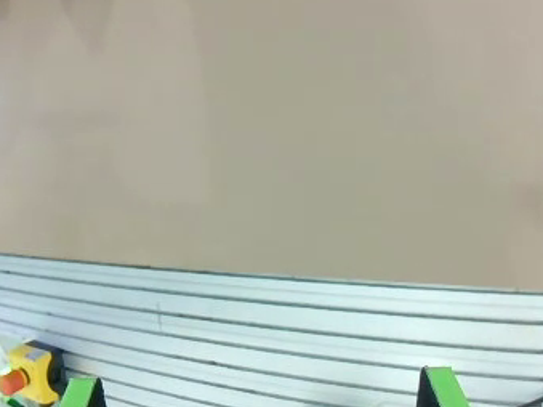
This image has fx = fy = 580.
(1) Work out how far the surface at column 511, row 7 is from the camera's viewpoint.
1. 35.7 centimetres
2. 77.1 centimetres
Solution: 1
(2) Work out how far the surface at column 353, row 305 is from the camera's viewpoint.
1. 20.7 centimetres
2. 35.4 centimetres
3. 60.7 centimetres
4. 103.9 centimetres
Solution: 3
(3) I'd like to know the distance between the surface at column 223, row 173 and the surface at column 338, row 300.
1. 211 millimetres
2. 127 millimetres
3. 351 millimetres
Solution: 1
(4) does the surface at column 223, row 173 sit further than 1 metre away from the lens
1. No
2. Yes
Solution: 1
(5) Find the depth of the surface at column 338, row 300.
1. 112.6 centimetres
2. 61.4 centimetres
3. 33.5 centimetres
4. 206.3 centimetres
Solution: 2
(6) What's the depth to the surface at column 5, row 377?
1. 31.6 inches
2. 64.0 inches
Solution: 1
